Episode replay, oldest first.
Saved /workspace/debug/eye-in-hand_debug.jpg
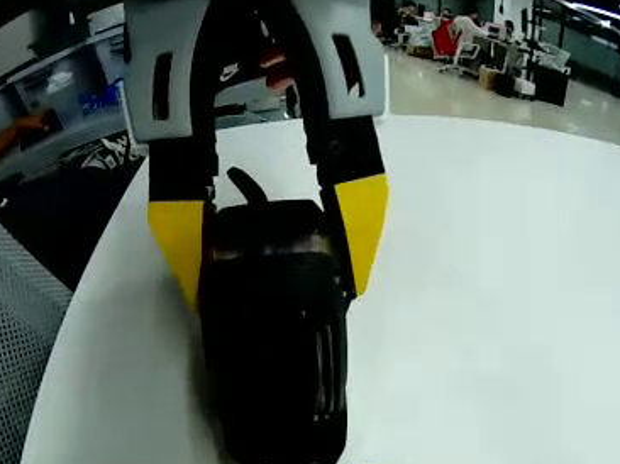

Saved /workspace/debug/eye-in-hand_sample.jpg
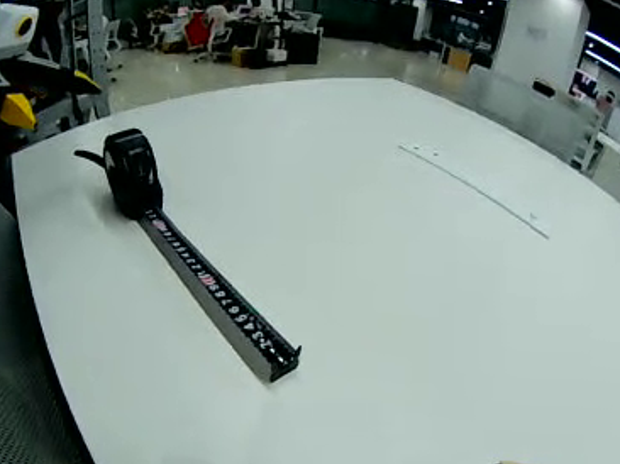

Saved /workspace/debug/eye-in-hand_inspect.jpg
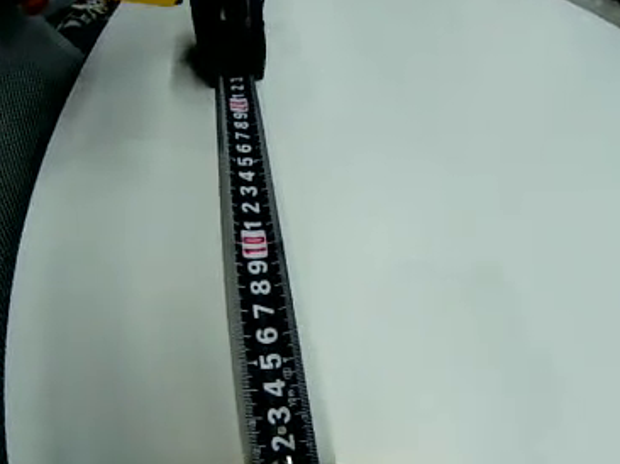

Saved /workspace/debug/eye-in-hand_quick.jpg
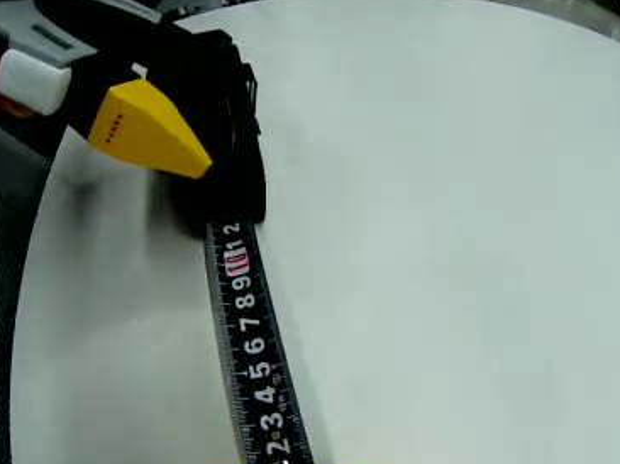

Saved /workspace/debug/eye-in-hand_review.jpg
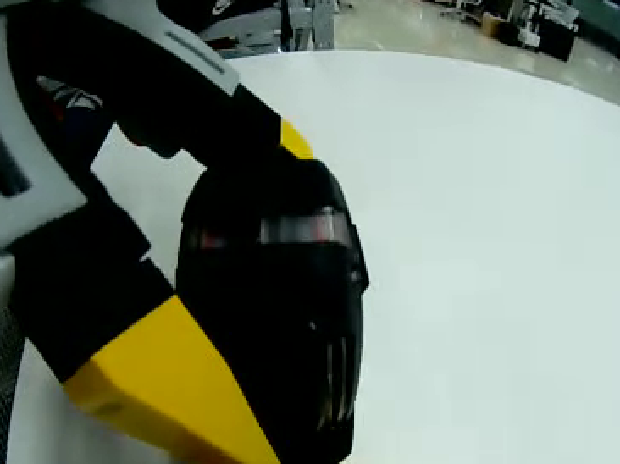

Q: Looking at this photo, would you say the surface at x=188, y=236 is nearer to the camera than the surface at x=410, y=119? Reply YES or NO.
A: YES
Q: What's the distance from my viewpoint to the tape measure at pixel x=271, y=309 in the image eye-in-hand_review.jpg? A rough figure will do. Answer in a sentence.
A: The tape measure at pixel x=271, y=309 in the image eye-in-hand_review.jpg sits 8 cm from the camera.
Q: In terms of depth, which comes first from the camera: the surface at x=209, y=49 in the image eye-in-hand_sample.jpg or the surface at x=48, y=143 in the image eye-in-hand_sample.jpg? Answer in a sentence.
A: The nearer to the camera, of the surface at x=209, y=49 in the image eye-in-hand_sample.jpg and the surface at x=48, y=143 in the image eye-in-hand_sample.jpg, is the surface at x=48, y=143 in the image eye-in-hand_sample.jpg.
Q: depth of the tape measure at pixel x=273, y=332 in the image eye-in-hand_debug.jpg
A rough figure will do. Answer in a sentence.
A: As far as I can tell, the tape measure at pixel x=273, y=332 in the image eye-in-hand_debug.jpg is 9 cm from the camera.
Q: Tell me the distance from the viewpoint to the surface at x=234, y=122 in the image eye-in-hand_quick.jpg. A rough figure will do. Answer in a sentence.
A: Along the camera's viewing axis, the surface at x=234, y=122 in the image eye-in-hand_quick.jpg is 15 cm out.
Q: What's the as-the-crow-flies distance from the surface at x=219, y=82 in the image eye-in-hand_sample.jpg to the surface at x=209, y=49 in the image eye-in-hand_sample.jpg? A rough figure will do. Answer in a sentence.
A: The distance separating the surface at x=219, y=82 in the image eye-in-hand_sample.jpg and the surface at x=209, y=49 in the image eye-in-hand_sample.jpg is roughly 146 cm.
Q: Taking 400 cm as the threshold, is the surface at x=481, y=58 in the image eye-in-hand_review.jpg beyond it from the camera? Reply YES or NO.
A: NO
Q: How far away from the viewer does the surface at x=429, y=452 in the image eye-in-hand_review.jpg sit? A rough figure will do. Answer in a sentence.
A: The z-distance from the camera to the surface at x=429, y=452 in the image eye-in-hand_review.jpg is 11 cm.
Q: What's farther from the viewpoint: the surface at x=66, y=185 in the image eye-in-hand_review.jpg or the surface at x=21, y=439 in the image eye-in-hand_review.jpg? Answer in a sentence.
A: Of the surface at x=66, y=185 in the image eye-in-hand_review.jpg and the surface at x=21, y=439 in the image eye-in-hand_review.jpg, the one with the larger depth is the surface at x=21, y=439 in the image eye-in-hand_review.jpg.
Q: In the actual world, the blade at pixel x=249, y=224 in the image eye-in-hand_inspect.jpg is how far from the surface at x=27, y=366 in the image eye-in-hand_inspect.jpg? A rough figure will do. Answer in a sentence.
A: The blade at pixel x=249, y=224 in the image eye-in-hand_inspect.jpg and the surface at x=27, y=366 in the image eye-in-hand_inspect.jpg sit about 13 cm from each other.
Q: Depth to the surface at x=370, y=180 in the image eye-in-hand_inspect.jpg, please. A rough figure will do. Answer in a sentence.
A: As far as I can tell, the surface at x=370, y=180 in the image eye-in-hand_inspect.jpg is 19 cm from the camera.
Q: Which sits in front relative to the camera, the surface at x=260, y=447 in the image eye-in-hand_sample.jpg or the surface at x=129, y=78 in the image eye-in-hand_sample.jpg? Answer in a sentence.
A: Between the surface at x=260, y=447 in the image eye-in-hand_sample.jpg and the surface at x=129, y=78 in the image eye-in-hand_sample.jpg, the one that comes first in depth is the surface at x=260, y=447 in the image eye-in-hand_sample.jpg.
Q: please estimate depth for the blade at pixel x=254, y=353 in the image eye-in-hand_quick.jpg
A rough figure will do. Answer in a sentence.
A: Measured from the camera, the blade at pixel x=254, y=353 in the image eye-in-hand_quick.jpg is 13 cm away.
